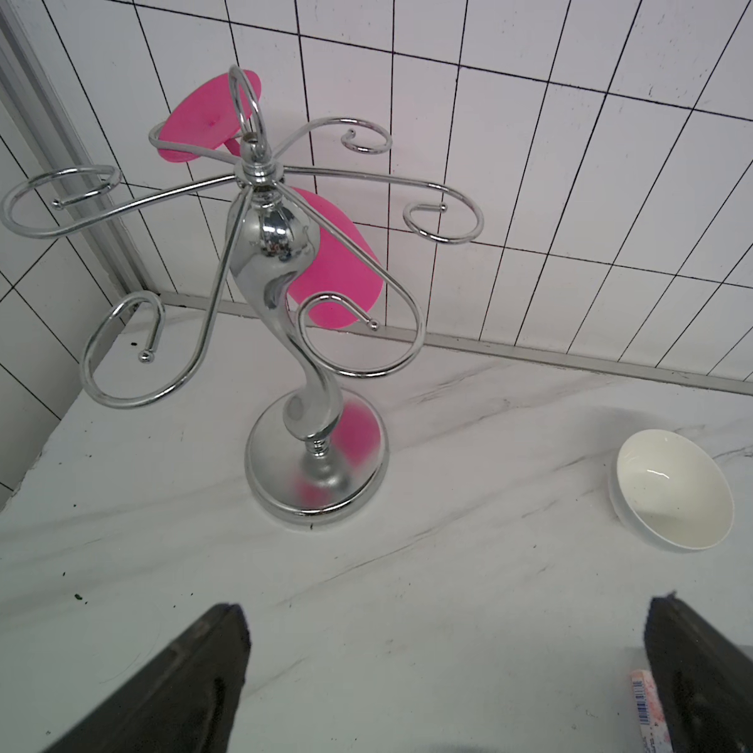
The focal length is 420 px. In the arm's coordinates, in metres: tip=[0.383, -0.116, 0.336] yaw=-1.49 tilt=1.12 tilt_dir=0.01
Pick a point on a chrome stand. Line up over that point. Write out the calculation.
Chrome stand: pixel (312, 418)
Going straight down, the gripper lands at: (374, 690)
Error right in the image ≈ -0.073 m
Error up in the image ≈ 0.181 m
Image right, in the arm's axes = (cos(yaw), sin(yaw)) = (cos(-1.49), sin(-1.49)) = (0.081, -0.997)
Image up, in the arm's axes = (-sin(yaw), cos(yaw)) = (0.997, 0.081)
Move = error right · image right + error up · image up = -0.073 · (0.081, -0.997) + 0.181 · (0.997, 0.081) = (0.175, 0.087) m
Target = tip + move = (0.383, -0.116) + (0.175, 0.087) = (0.558, -0.029) m
Distance to move = √(0.175² + 0.087²) = 0.195 m
Already lined up (within 0.02 m)? 0.195 ≥ 0.02, so no
